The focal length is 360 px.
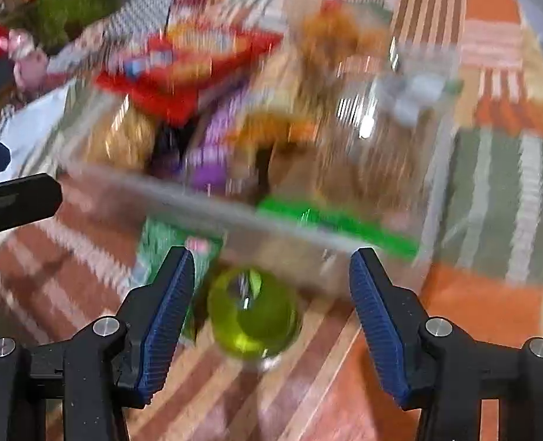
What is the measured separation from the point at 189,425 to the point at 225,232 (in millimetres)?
103

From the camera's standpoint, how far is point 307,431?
153 mm

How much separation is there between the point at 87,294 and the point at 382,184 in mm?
200

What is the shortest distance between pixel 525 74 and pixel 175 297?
51.0 cm

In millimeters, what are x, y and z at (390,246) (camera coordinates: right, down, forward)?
(45, 11, 132)

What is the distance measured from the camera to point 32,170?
351mm

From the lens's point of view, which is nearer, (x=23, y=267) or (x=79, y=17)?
(x=23, y=267)

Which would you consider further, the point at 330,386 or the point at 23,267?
the point at 23,267

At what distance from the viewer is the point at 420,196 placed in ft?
0.454

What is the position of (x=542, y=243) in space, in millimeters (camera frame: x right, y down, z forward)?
(166, 21, 179)

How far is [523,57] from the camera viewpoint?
0.393 m

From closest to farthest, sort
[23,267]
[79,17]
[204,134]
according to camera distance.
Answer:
[204,134] < [23,267] < [79,17]

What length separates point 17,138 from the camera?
641 mm

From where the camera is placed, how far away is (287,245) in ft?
0.531

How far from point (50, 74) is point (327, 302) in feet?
3.480

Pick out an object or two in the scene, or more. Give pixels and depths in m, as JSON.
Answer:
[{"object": "green round jelly cup", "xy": [254, 319], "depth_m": 0.172}]

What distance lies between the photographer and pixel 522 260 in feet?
0.595

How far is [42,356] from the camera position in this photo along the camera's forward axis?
0.224 feet
